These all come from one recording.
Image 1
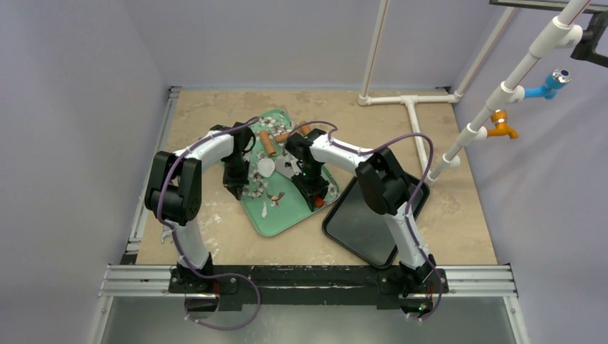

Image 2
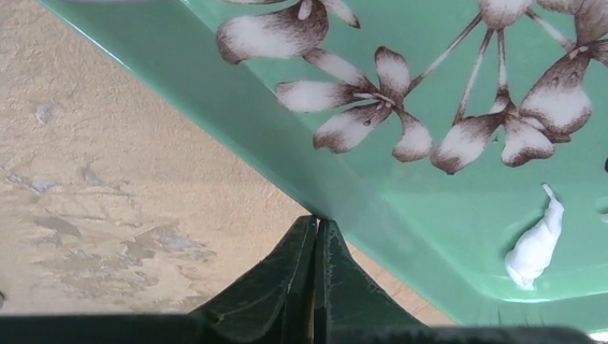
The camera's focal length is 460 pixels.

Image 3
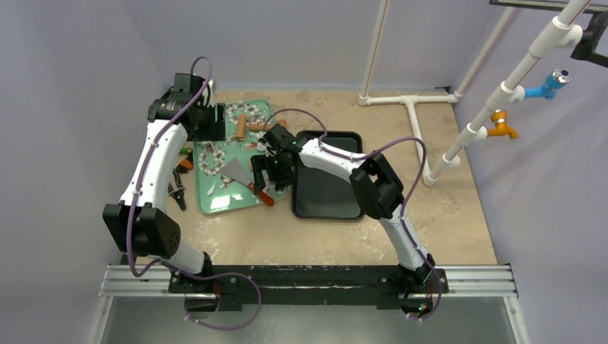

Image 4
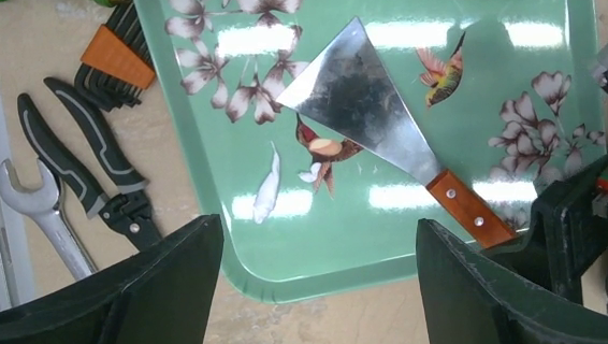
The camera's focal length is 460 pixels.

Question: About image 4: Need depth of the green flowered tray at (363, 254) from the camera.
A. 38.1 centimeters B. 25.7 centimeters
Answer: A

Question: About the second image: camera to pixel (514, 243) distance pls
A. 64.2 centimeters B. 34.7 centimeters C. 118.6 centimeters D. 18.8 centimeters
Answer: D

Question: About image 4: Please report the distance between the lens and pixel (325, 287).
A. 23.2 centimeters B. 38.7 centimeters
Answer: B

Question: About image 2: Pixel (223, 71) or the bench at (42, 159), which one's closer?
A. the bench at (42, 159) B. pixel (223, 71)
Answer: B

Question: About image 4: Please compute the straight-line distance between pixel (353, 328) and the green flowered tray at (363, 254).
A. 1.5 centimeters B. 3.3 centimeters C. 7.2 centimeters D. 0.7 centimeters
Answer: C

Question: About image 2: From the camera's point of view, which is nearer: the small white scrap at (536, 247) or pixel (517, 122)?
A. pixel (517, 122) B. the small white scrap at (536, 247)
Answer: A

